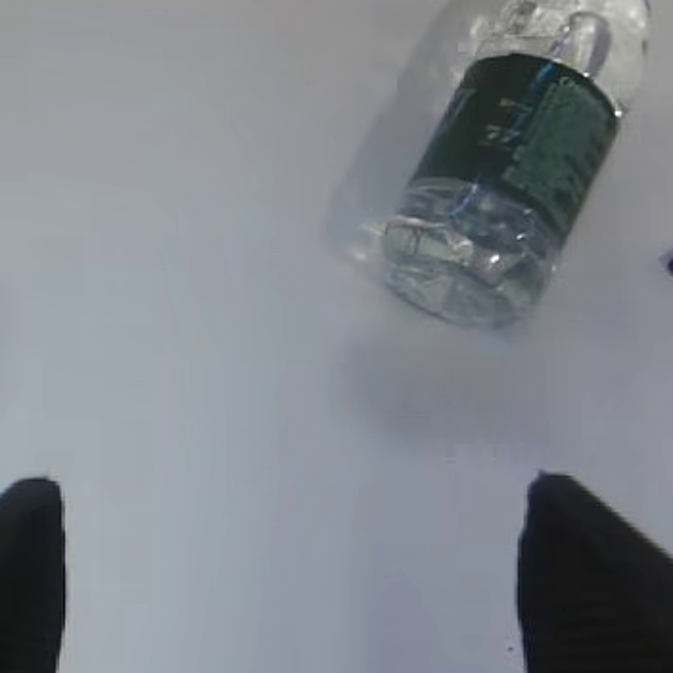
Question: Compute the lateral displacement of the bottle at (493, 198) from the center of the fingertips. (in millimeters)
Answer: right 68 mm

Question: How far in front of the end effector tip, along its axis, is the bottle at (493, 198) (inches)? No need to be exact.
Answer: around 8 in

